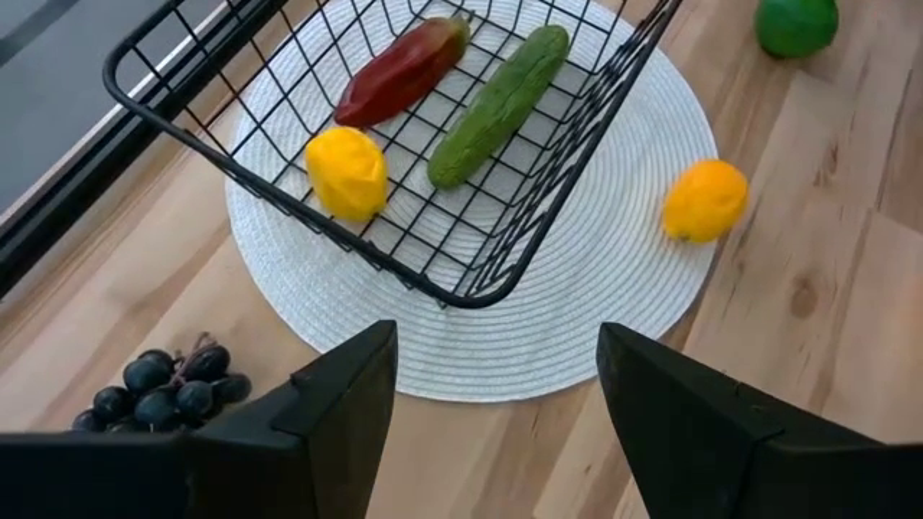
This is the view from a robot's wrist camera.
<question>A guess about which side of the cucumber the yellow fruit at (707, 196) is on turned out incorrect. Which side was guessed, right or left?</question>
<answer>left</answer>
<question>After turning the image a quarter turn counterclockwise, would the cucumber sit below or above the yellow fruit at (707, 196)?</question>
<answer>below</answer>
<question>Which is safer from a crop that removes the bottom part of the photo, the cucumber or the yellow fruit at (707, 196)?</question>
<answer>the cucumber</answer>
